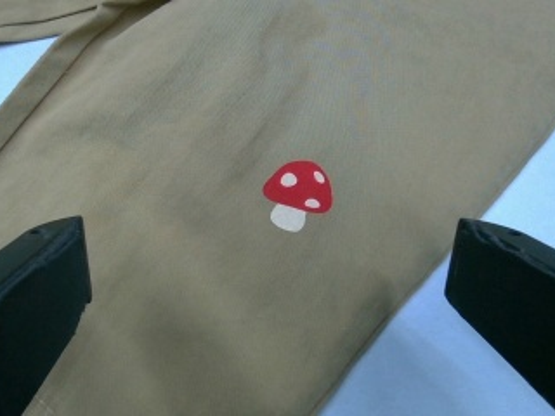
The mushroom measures 2.5 centimetres across.
